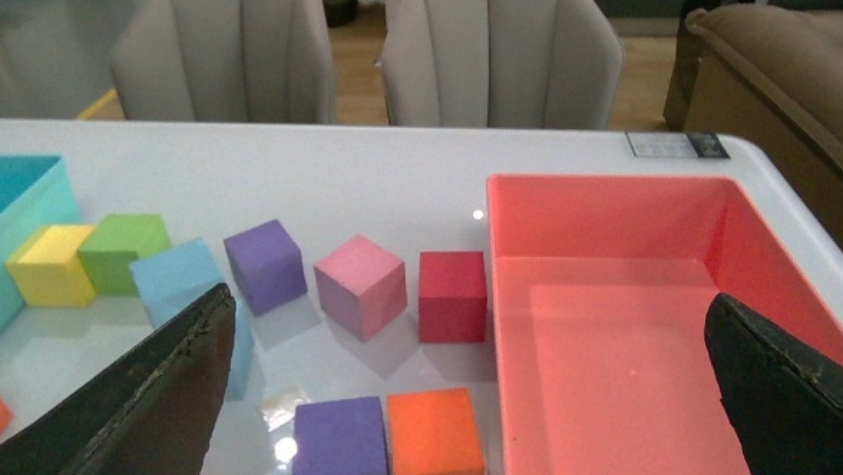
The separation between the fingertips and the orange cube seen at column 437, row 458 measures 31.3 centimetres.
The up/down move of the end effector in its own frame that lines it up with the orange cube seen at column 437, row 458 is 27.2 centimetres down.
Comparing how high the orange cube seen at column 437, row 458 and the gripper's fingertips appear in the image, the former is lower.
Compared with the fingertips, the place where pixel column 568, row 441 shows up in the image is lower.
